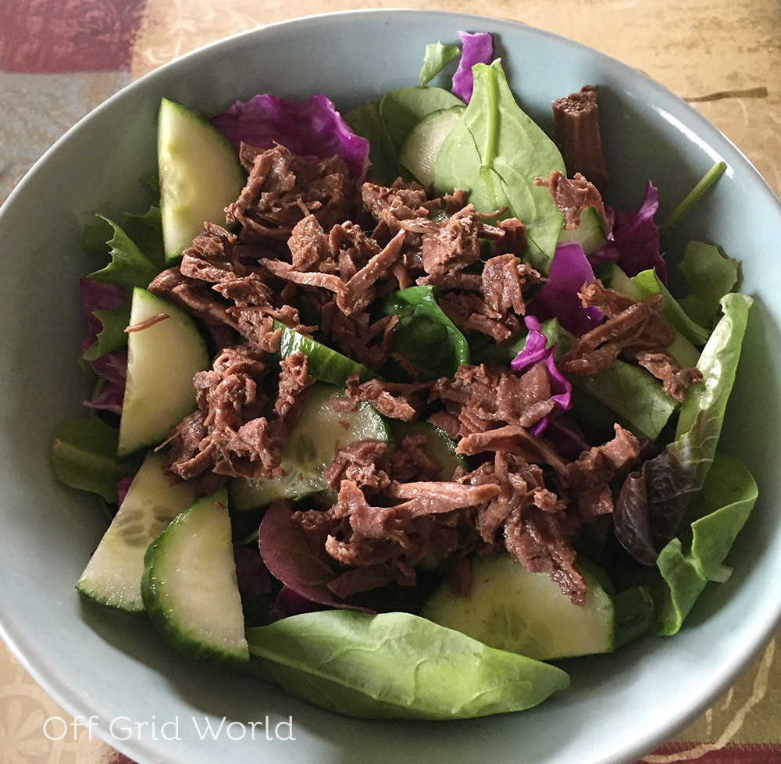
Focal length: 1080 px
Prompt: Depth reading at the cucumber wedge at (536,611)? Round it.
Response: 0.26 m

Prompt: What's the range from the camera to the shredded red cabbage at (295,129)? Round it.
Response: 0.32 m

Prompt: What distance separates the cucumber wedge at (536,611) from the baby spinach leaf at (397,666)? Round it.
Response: 0.04 m

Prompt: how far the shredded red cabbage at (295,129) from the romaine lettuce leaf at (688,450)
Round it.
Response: 0.15 m

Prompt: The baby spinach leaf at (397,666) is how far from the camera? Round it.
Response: 0.25 m

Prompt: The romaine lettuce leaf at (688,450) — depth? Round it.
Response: 0.26 m

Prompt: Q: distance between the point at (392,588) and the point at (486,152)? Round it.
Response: 0.12 m

